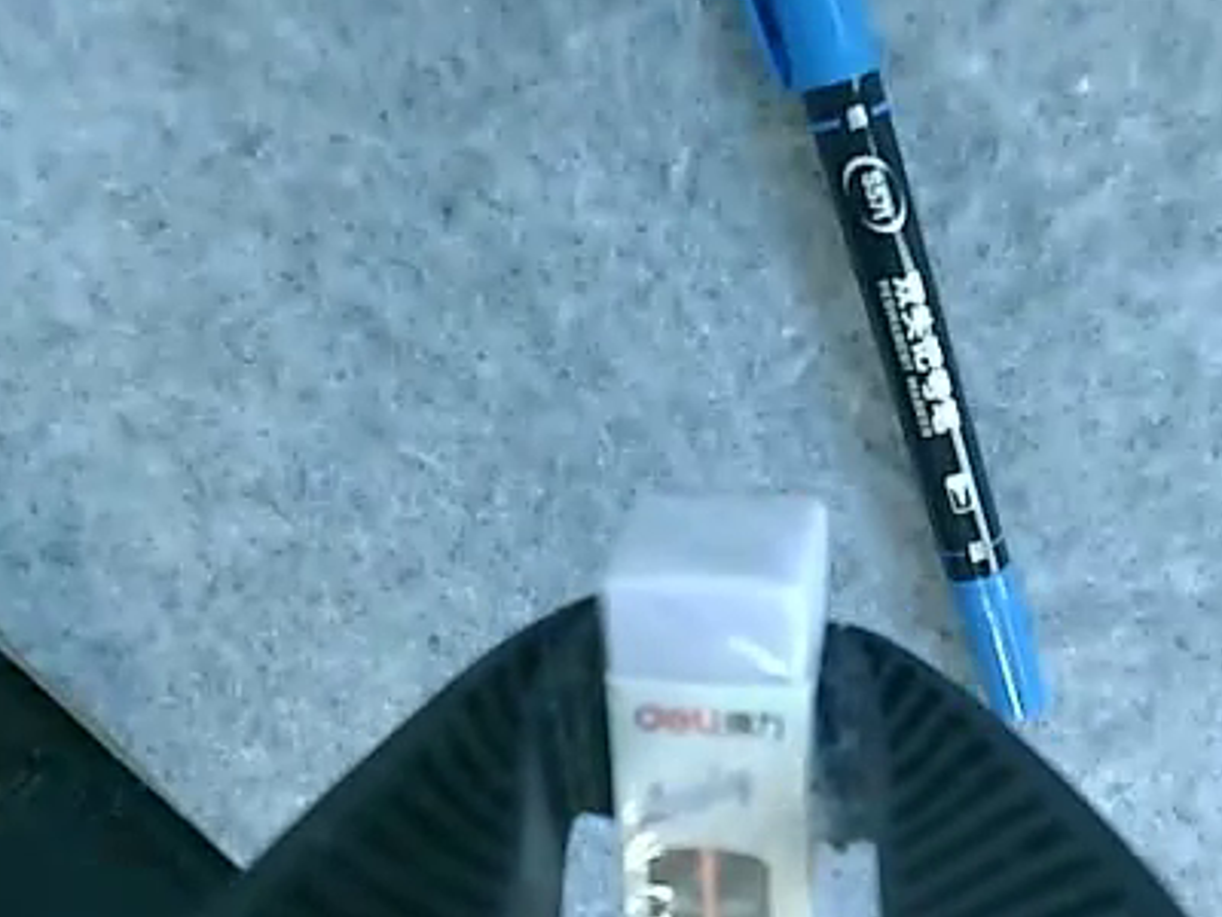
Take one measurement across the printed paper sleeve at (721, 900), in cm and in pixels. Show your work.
Actual size ~ 1.6 cm
Endpoints: (625, 904), (811, 897)
Apparent size = sqrt((811 - 625)**2 + (904 - 897)**2) = 186 px
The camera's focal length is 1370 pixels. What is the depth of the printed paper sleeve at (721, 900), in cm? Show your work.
Distance from the camera = focal length * actual size / apparent size = 1370 * 1.6 / 186 = 11.8 cm
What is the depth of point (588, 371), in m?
0.206
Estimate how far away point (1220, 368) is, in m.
0.205
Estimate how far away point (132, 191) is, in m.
0.199
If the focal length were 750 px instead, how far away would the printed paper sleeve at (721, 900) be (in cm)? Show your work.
Distance from the camera = focal length * actual size / apparent size = 750 * 1.6 / 186 = 6.5 cm
